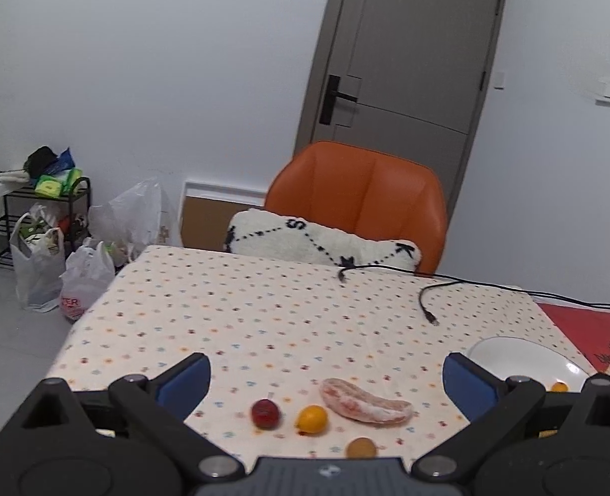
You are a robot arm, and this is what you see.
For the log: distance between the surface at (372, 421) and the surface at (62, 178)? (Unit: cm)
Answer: Just about 175.8 cm.
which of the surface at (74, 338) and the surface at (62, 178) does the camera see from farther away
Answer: The surface at (62, 178).
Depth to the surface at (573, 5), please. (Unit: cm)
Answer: 96.0 cm.
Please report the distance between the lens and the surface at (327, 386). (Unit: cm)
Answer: 32.8 cm, roughly.
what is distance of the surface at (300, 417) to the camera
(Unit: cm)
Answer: It's 28.6 cm away.
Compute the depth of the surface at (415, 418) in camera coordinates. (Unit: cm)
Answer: Close to 32.1 cm.
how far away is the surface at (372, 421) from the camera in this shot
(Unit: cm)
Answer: 29.9 cm or so.
